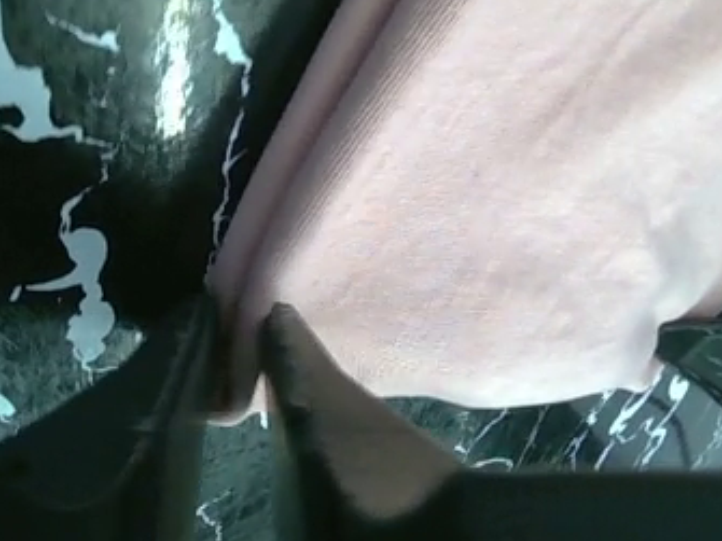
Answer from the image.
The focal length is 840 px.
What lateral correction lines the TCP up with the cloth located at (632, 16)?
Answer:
Right 7.5 cm.
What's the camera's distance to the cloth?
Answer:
About 15.7 cm.
